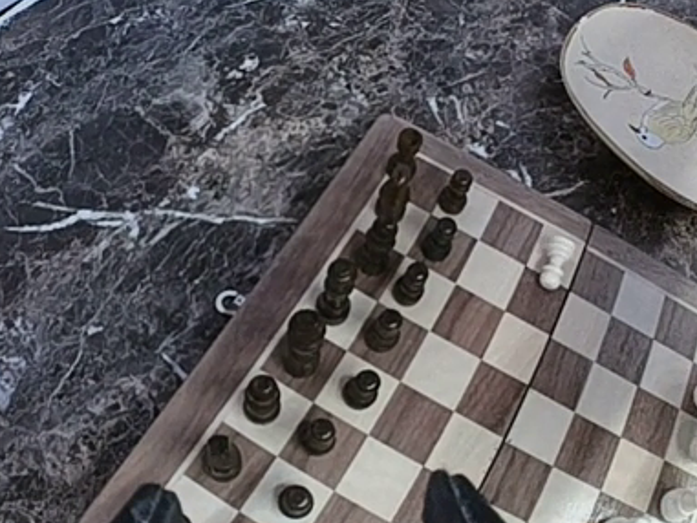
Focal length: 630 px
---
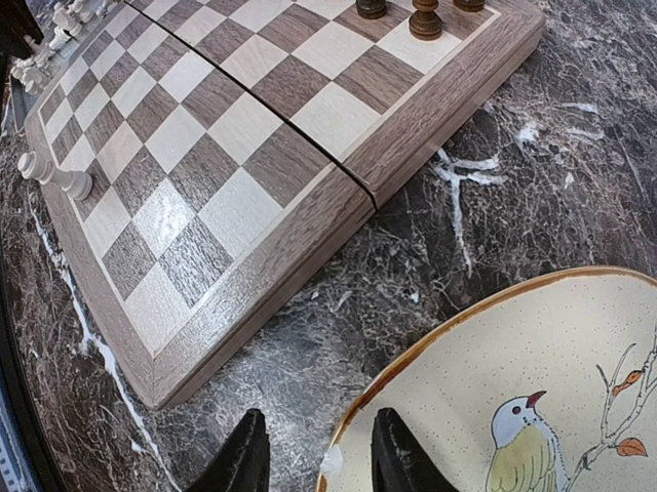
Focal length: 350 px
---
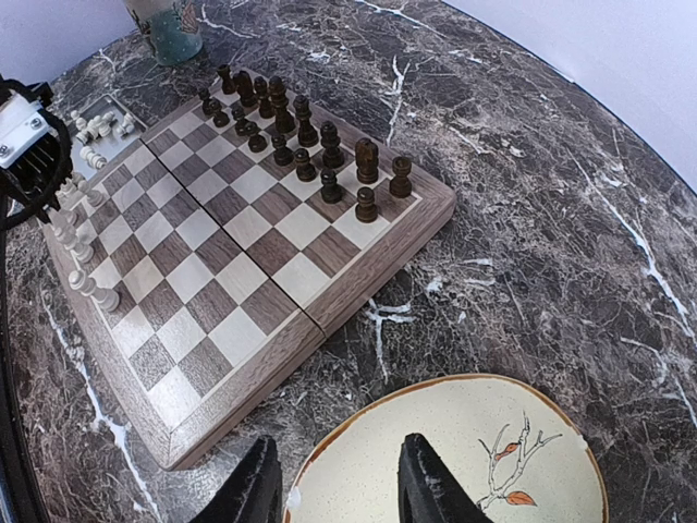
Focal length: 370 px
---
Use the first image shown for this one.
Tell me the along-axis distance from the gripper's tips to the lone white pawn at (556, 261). 21.2 cm
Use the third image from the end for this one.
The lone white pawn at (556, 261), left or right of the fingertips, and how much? right: 14.2 cm
